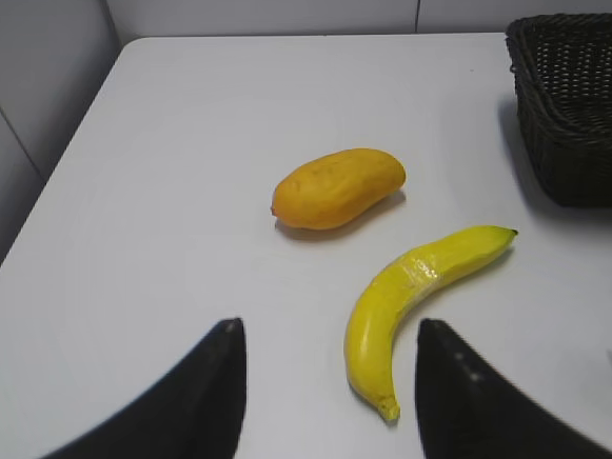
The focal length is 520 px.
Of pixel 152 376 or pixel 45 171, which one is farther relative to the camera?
pixel 45 171

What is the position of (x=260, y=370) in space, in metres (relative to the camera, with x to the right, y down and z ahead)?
(-0.033, 0.102, 0.381)

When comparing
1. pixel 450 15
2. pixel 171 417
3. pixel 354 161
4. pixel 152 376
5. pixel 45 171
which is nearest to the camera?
pixel 171 417

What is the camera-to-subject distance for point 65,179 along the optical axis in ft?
1.67

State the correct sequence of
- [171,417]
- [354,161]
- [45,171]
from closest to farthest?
[171,417], [354,161], [45,171]

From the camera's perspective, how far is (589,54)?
0.57m

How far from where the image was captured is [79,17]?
25.46 inches

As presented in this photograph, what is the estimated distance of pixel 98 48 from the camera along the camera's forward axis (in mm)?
699

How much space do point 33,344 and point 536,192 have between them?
18.34 inches

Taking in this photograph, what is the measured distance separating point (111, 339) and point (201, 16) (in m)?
0.49

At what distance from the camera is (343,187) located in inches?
17.37

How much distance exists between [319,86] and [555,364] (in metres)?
0.41

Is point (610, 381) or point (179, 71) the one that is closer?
point (610, 381)

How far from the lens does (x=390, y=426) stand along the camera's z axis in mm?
356

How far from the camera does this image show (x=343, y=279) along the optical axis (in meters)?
0.44

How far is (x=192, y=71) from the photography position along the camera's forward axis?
25.40 inches

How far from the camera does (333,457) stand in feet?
1.12

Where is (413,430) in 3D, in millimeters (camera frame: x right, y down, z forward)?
(73, 136, 353)

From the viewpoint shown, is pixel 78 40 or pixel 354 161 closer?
pixel 354 161

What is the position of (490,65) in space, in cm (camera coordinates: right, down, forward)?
(24.5, -21.8, 68.0)

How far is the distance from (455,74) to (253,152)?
30.1cm

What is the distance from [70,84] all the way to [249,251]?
336 mm
